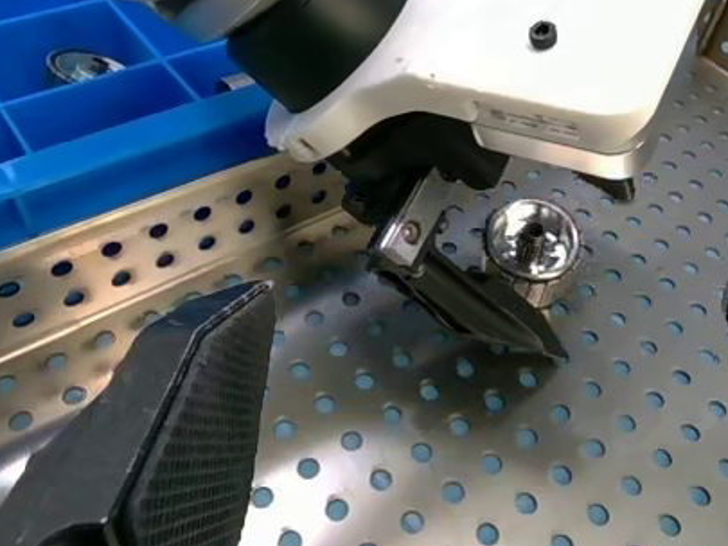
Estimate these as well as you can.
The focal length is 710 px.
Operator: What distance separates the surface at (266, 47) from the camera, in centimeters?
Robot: 16.6
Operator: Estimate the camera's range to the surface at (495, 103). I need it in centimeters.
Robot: 13.7
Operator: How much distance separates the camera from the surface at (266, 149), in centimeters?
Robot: 23.2
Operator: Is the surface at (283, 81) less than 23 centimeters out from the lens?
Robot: Yes.
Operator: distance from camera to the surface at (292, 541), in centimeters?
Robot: 19.5
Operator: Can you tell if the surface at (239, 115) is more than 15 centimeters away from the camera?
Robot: Yes.
